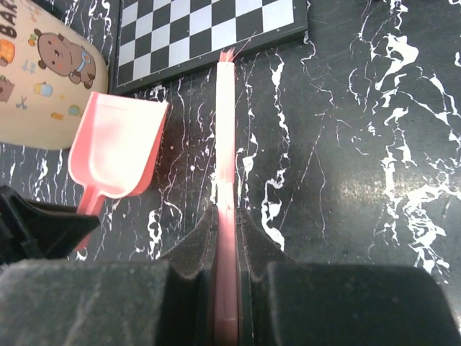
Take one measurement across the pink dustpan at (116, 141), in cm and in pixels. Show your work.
Real span: about 12.9 cm
Edge pixels: (105, 196), (125, 98)
Apparent span = sqrt((125 - 105)^2 + (196 - 98)^2) = 100 px
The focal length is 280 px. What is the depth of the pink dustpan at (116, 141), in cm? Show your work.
Distance = focal length * real span / apparent span = 280 * 12.9 / 100 = 36.1 cm
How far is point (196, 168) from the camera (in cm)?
36.6
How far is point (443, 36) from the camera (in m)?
0.26
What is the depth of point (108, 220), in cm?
43.1
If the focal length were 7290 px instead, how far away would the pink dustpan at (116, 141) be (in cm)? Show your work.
Distance = focal length * real span / apparent span = 7290 * 12.9 / 100 = 940.4 cm
